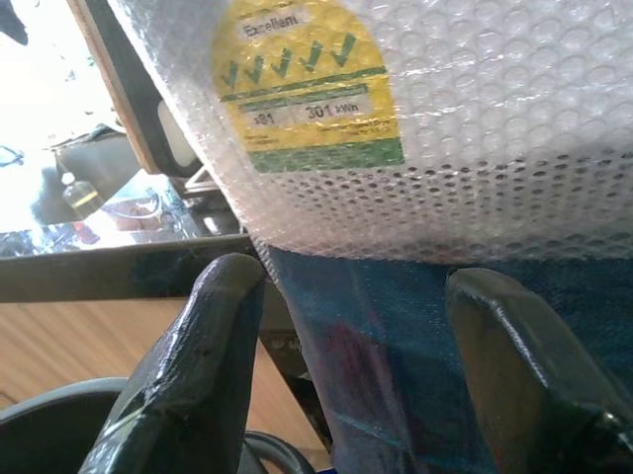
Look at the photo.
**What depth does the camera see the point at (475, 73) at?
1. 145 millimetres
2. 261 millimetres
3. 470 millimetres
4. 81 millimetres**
1. 145 millimetres

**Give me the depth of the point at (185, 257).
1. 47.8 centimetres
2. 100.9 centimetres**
1. 47.8 centimetres

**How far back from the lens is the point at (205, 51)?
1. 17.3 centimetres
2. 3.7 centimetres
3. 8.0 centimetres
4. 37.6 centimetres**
1. 17.3 centimetres

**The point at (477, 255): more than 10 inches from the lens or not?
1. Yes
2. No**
2. No

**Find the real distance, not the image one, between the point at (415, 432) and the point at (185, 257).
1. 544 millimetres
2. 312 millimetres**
2. 312 millimetres

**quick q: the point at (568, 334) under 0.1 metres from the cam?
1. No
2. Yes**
2. Yes

